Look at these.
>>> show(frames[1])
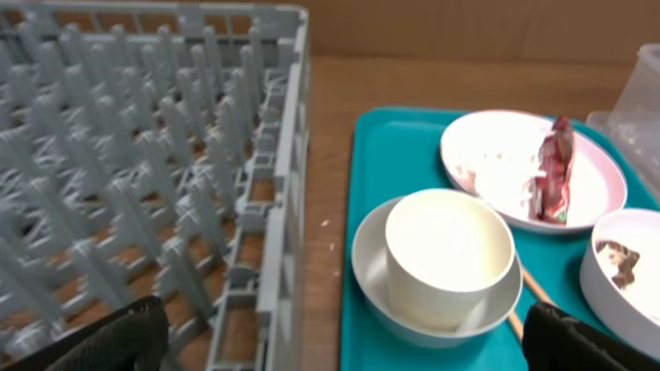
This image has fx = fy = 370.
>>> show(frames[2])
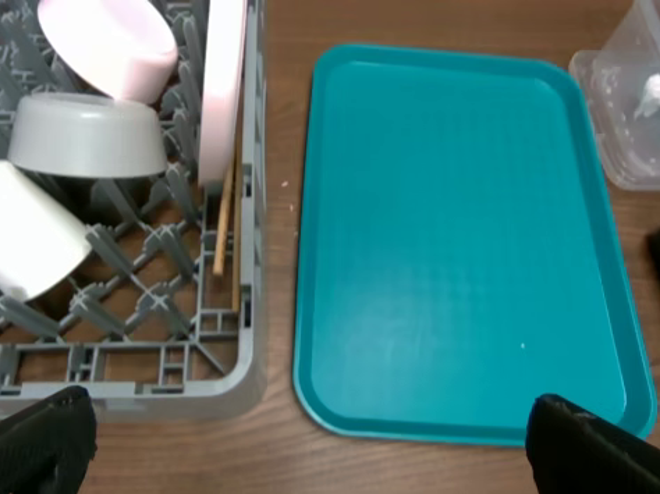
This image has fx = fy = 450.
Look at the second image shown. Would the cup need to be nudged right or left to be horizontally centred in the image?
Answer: Right.
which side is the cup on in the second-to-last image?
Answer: Right.
